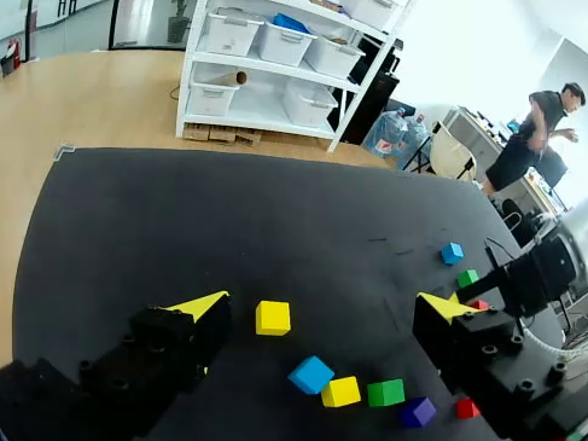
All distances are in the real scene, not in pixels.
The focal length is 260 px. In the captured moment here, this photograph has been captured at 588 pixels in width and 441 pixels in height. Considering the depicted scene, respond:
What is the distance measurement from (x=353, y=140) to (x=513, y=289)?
2.052 metres

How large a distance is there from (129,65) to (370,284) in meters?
2.857

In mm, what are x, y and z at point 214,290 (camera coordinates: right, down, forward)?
(-90, 79, 269)

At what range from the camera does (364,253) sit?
377 mm

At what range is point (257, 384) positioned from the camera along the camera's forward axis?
0.720ft

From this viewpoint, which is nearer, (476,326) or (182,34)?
(476,326)

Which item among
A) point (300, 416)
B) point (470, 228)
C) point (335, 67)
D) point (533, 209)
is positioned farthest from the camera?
point (533, 209)

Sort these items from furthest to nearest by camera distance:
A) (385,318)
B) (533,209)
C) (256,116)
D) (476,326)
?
(533,209) > (256,116) > (385,318) > (476,326)

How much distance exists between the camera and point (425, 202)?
0.535 meters

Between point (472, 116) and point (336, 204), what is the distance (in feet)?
9.386

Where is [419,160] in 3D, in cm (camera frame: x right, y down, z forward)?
(107.4, -51.4, 195.1)

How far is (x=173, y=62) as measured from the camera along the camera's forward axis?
2093 mm

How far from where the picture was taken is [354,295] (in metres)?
0.324

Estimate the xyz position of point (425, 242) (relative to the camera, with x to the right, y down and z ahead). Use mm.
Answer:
(252, 45, 443)

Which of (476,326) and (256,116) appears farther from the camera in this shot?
(256,116)

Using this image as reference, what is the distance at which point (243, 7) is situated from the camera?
1211 mm

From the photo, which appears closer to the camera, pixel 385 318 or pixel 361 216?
pixel 385 318

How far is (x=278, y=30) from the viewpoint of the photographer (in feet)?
3.531

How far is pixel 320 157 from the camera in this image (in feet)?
5.971

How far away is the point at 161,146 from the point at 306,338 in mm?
1517

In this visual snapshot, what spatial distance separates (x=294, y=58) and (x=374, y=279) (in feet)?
4.431

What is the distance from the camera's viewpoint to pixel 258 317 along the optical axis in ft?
0.809

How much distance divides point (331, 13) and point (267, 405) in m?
1.563
